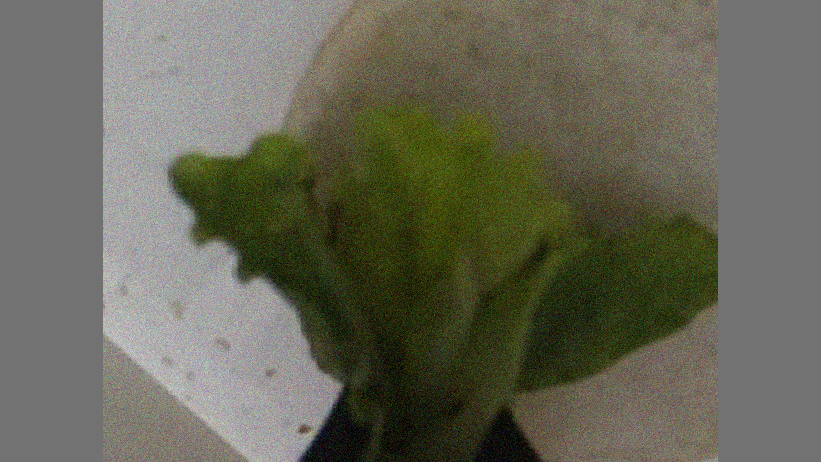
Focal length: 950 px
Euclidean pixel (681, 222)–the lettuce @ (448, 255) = 1.6 inches
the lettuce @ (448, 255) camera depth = 4.4 inches
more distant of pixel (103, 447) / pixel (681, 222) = pixel (103, 447)
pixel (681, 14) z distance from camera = 5.0 inches
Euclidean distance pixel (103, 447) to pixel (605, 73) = 4.9 inches
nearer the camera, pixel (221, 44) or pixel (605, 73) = pixel (605, 73)
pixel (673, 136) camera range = 5.2 inches
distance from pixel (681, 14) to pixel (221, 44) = 3.0 inches
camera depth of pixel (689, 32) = 5.0 inches
